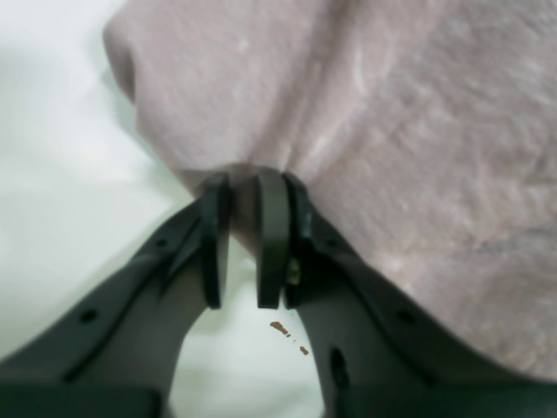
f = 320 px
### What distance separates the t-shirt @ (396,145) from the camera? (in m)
approximately 0.127 m

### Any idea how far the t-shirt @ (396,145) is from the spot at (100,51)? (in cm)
approximately 11.0 cm

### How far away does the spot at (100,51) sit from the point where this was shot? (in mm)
approximately 98 mm

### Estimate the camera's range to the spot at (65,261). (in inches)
approximately 4.8 in

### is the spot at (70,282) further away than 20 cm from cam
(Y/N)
N

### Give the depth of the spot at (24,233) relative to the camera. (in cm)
approximately 11.7 cm

